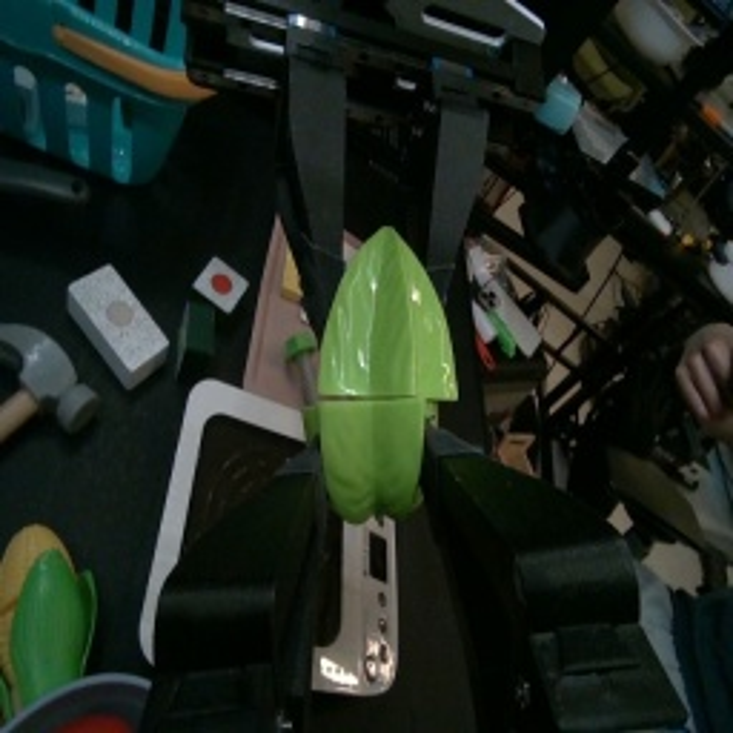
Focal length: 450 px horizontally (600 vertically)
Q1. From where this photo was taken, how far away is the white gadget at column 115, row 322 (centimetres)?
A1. It's 32.2 centimetres away.

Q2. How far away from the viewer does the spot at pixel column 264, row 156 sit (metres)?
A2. Looks like 0.506 metres.

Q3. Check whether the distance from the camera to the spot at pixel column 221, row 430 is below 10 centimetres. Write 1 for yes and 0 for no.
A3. 0

